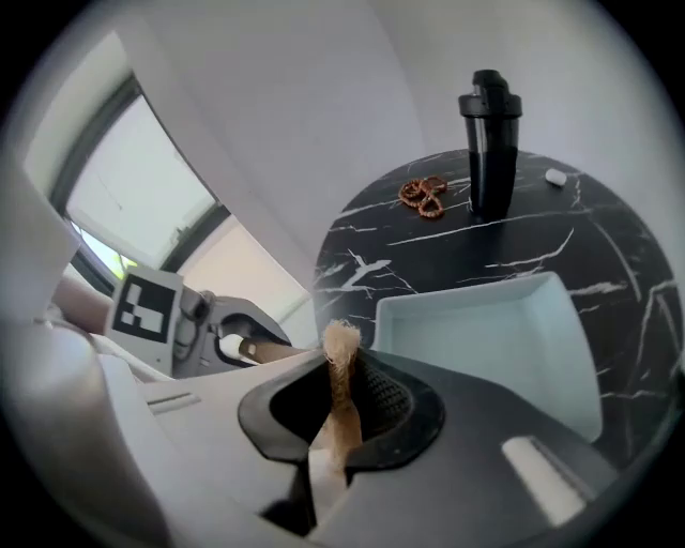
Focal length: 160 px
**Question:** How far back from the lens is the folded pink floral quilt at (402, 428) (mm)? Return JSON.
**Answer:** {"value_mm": null}

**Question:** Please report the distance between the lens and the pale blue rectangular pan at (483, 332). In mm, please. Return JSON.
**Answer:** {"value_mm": 131}

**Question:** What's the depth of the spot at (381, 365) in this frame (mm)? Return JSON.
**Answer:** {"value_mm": 73}

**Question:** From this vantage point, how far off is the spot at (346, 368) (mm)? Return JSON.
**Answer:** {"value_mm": 86}

